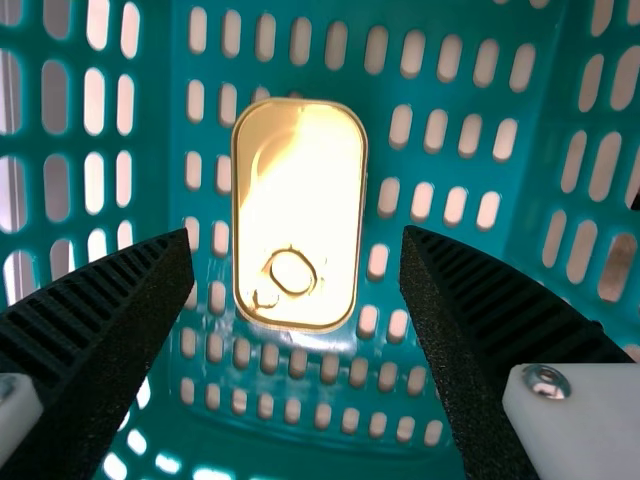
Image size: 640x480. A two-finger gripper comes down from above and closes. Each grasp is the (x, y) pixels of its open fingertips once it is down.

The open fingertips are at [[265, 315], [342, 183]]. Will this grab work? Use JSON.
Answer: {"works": false, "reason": "finger_hits_object"}

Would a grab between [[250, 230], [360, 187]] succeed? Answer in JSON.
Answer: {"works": false, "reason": "too_narrow"}

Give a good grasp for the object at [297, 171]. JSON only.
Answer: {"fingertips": [[228, 203], [384, 214]]}

